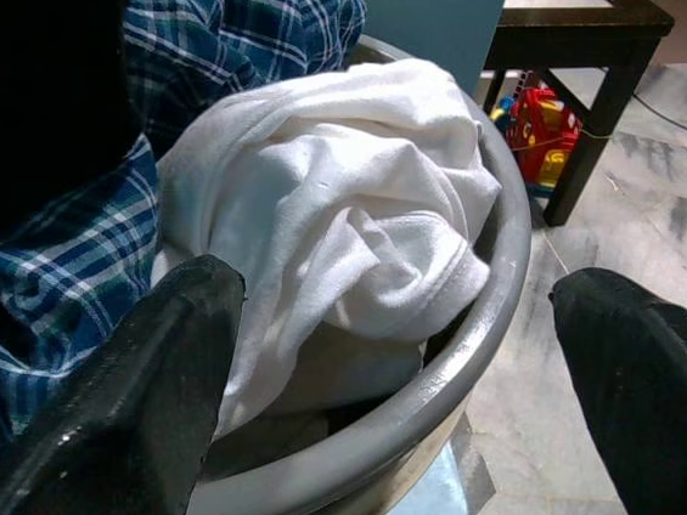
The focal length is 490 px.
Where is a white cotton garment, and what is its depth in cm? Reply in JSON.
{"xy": [339, 187], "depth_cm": 13.7}
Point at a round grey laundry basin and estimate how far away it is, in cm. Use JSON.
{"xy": [331, 479], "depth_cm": 12.5}
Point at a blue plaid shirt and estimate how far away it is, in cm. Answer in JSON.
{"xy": [52, 288], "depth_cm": 11.6}
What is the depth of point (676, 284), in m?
0.956
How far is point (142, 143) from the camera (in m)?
0.142
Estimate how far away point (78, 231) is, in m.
0.128
